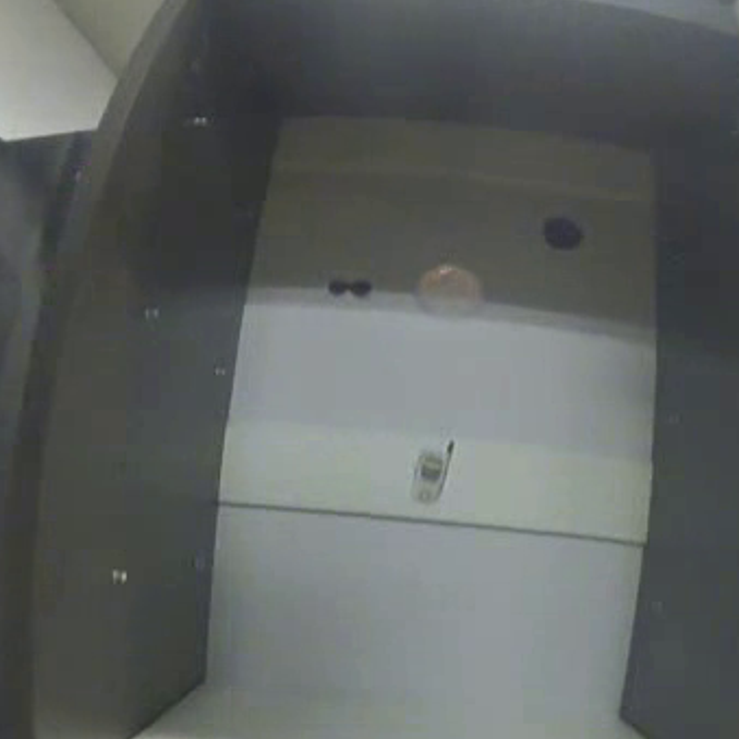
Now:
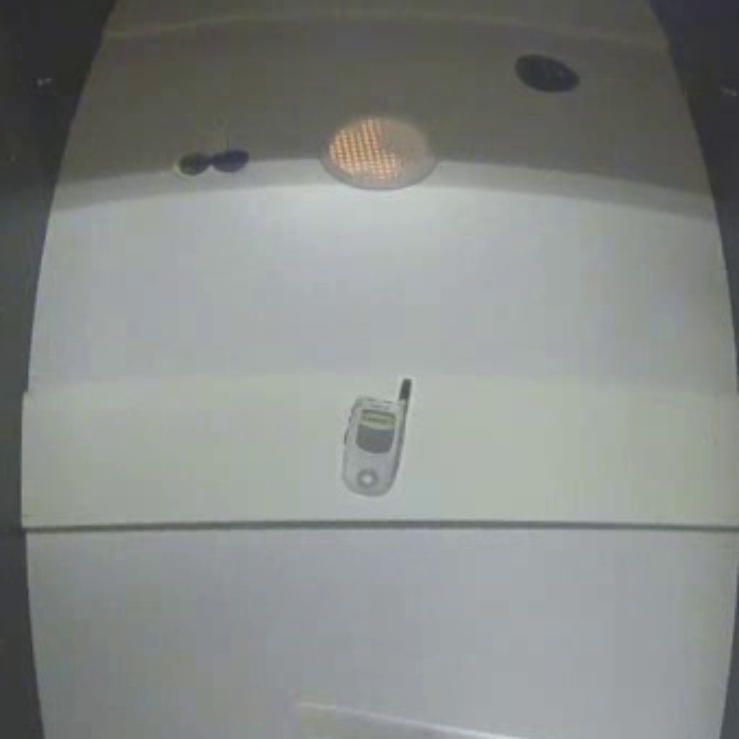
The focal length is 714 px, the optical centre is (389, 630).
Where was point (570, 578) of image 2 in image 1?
[536, 563]
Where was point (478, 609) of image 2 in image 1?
[480, 577]
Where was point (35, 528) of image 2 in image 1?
[226, 503]
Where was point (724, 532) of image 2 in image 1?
[633, 546]
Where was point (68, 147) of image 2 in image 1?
[256, 254]
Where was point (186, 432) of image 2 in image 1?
[323, 460]
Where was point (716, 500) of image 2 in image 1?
[630, 526]
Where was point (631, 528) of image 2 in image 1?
[575, 537]
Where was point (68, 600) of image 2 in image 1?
[238, 551]
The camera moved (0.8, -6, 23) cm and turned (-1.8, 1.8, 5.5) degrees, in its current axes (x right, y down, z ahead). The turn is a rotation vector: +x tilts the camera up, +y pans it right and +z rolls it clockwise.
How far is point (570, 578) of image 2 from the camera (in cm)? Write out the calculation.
Match in image 1: (536, 563)
Lens distortion: too large to triangulate
Depth ≈ 31.9 cm
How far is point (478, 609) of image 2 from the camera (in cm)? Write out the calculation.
Match in image 1: (480, 577)
Lens distortion: too large to triangulate
Depth ≈ 32.0 cm
